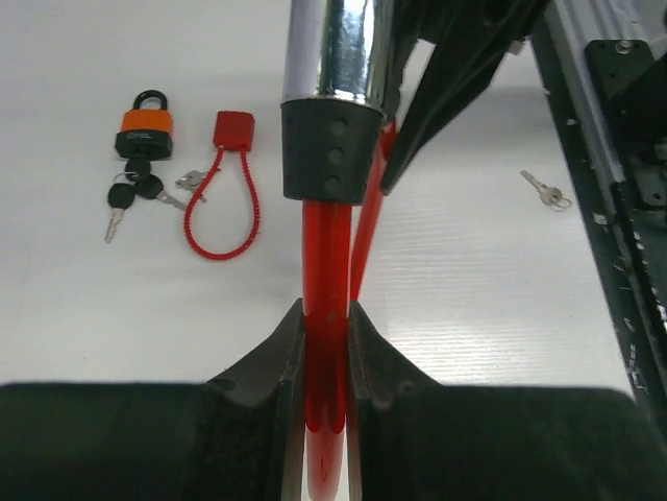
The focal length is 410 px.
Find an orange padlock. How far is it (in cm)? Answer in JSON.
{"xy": [144, 136], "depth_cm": 34.8}
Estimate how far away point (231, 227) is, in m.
0.349
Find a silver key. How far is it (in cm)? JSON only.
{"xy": [191, 182], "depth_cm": 36.0}
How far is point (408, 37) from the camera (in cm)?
15.6
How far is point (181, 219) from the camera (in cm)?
34.9
